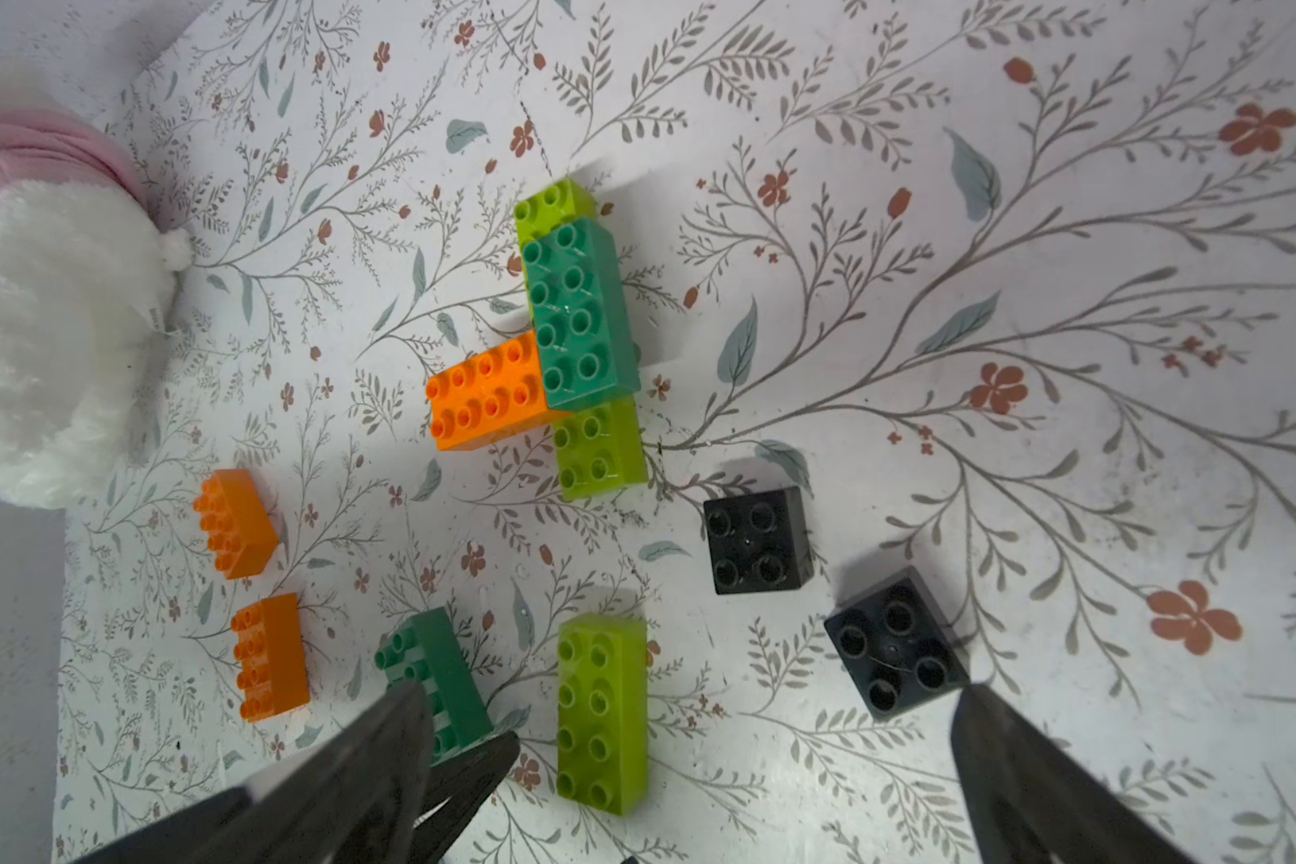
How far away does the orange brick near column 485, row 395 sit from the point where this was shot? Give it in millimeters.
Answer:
224 mm.
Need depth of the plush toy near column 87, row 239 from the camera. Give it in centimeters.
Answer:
37.4 cm.
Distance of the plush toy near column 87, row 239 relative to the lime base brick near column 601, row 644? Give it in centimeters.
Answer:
46.7 cm.
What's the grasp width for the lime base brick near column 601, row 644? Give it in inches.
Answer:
1.4 in.
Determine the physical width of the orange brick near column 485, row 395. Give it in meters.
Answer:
0.034 m.
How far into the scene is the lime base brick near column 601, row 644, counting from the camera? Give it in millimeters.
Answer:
214 mm.
